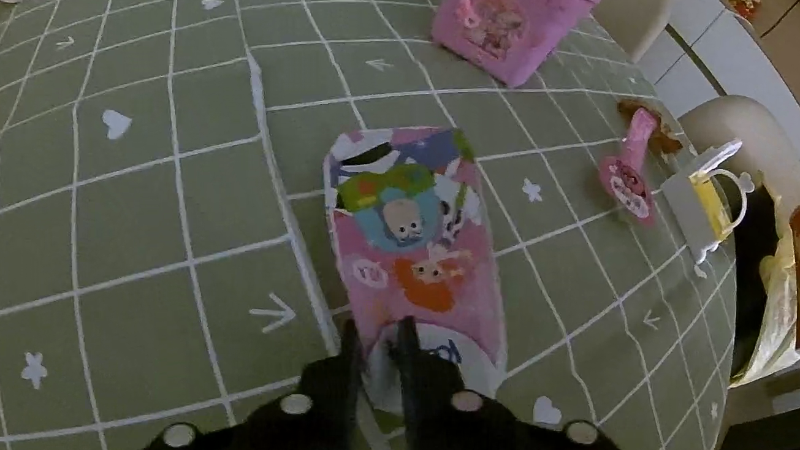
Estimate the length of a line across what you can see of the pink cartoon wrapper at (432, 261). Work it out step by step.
True size ≈ 5.7 cm
Opposite edges: (341, 277), (492, 251)
Size in the image = sqrt((492 - 341)^2 + (277 - 251)^2) = 153 px
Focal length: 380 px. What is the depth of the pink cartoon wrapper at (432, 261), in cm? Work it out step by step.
Depth = focal length * true size / size in the image = 380 * 5.7 / 153 = 14.2 cm
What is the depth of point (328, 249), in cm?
14.1
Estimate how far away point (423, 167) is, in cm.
15.1
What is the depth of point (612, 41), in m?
0.342
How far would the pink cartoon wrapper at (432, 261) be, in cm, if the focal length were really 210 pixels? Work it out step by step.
Depth = focal length * true size / size in the image = 210 * 5.7 / 153 = 7.8 cm
